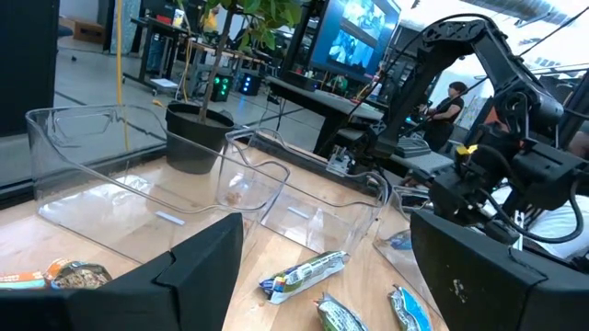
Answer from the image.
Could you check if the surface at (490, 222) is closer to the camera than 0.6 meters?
yes
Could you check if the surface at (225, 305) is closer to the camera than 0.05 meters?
no
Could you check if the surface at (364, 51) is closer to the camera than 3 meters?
yes
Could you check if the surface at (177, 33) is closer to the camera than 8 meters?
yes
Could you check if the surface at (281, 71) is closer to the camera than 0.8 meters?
no
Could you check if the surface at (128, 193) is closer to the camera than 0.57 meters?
yes
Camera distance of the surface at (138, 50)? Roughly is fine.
4.6 meters
